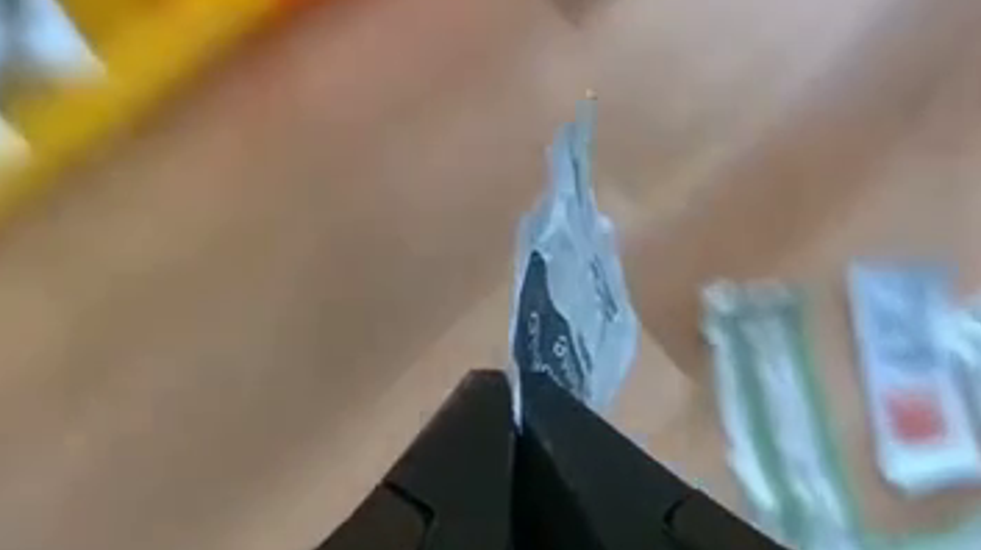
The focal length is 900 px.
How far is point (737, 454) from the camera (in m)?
0.238
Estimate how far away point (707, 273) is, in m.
0.245
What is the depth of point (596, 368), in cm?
12.4
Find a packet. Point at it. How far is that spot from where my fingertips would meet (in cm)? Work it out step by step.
Where the fingertips would meet: at (508, 434), depth ≈ 11.0 cm
Packet: at (924, 431), depth ≈ 25.3 cm
Forward = object depth − fingertip depth = 25.3 − 11.0 = 14.3 cm
Right of the fingertips ≈ 13.1 cm
Down from the fingertips ≈ 2.5 cm
Total distance = √(forward² + right² + down²) = √(14.3² + 13.1² + 2.5²) = 19.6 cm
